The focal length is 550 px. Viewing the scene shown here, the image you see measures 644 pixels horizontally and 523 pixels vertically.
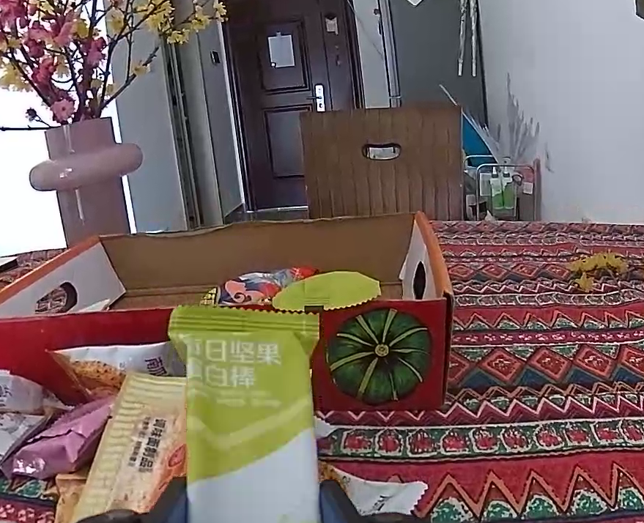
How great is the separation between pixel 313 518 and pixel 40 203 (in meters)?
3.194

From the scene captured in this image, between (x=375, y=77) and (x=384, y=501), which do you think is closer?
(x=384, y=501)

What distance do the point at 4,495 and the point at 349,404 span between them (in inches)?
8.04

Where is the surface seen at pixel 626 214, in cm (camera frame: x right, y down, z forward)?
(78.0, -15.3, 124.6)

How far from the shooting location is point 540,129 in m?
1.974

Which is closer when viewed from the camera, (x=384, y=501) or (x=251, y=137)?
(x=384, y=501)

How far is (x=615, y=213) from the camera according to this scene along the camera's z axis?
1.325 meters

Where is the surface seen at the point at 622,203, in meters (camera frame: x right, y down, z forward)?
(0.784, -0.183, 1.269)

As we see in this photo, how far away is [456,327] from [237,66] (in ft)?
15.401

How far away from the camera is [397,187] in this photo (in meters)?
1.297

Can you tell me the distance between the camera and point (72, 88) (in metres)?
0.589

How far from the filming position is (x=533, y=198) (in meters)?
2.080

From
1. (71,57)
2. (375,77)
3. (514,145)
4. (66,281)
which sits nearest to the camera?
(66,281)

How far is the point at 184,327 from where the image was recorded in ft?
0.516

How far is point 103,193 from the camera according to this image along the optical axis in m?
0.639

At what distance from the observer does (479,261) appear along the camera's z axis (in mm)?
589

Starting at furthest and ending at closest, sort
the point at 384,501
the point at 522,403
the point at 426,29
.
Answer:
the point at 426,29, the point at 522,403, the point at 384,501

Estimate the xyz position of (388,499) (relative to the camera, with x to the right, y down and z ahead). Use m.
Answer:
(0.030, 0.098, 0.211)

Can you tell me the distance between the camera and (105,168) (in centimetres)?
61.9

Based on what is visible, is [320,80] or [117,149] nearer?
[117,149]

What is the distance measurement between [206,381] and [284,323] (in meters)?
0.034

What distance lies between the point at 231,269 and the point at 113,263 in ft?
0.415

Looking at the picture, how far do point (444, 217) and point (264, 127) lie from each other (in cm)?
383.7
